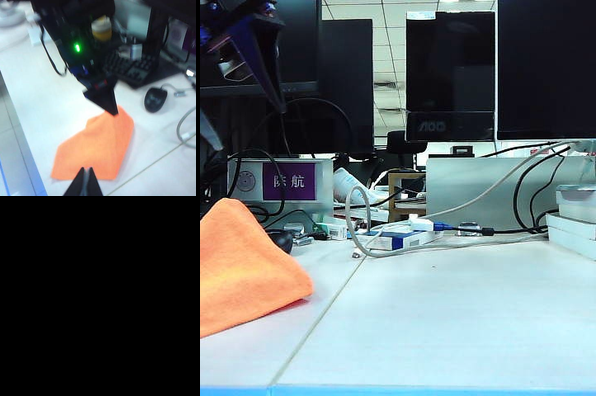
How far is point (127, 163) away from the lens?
18.02 inches

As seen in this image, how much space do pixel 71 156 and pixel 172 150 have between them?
0.837 ft

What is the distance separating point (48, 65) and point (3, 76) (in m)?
0.179

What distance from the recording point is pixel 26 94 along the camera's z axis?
0.670 metres

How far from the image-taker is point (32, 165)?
1315mm

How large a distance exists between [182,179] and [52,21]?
41.9 centimetres

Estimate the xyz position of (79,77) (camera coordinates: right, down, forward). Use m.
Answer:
(-0.033, -0.036, 0.322)

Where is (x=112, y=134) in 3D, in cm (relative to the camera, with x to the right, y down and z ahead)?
(4.0, 10.1, 51.9)

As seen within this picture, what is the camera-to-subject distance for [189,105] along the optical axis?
56.8 centimetres

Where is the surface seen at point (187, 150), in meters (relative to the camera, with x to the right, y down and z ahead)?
(0.228, 0.133, 0.467)

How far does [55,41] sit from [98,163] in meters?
0.303

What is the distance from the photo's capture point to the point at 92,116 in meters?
0.572

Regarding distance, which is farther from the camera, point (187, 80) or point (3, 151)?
point (3, 151)

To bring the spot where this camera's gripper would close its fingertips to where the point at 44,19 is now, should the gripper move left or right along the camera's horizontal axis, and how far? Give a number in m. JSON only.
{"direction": "left", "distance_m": 0.074}

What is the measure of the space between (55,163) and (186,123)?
37.3 cm

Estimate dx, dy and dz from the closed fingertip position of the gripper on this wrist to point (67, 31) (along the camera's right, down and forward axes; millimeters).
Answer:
(-40, -138, 188)

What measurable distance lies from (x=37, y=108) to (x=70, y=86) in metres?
0.143

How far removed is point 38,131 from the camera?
55.0 centimetres

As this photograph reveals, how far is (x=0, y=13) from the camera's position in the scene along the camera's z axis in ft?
3.522

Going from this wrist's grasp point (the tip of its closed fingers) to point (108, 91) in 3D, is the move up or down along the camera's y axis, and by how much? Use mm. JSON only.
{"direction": "up", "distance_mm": 47}

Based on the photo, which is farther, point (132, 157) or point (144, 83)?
point (144, 83)

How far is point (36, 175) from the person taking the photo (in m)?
1.262

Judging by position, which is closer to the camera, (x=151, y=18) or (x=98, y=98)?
(x=98, y=98)

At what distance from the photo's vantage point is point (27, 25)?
3.582 feet

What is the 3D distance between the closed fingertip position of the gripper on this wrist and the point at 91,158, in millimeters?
387

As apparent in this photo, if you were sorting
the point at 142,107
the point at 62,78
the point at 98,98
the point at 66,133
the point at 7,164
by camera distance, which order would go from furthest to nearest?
1. the point at 7,164
2. the point at 62,78
3. the point at 142,107
4. the point at 66,133
5. the point at 98,98

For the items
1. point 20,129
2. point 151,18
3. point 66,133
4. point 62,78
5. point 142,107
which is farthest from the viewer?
point 20,129
